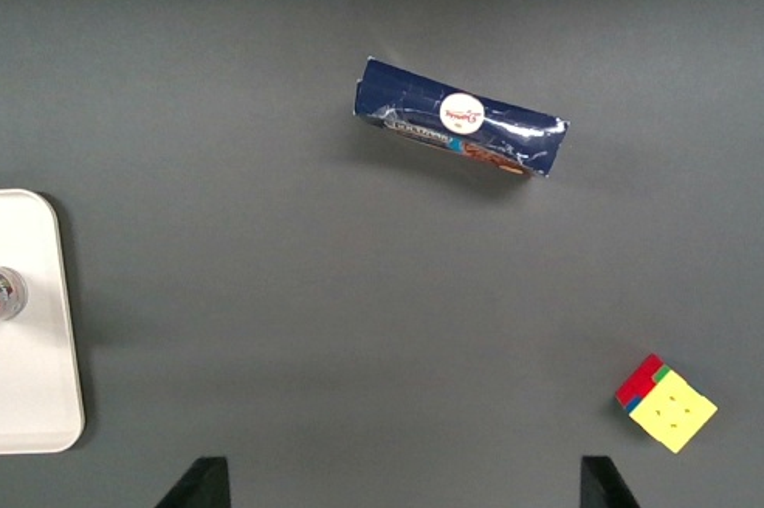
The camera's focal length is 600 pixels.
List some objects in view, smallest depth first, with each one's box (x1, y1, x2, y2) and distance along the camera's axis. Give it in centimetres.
dark blue snack box: [353, 59, 569, 177]; 43.3 cm
yellow puzzle cube: [623, 358, 718, 454]; 52.6 cm

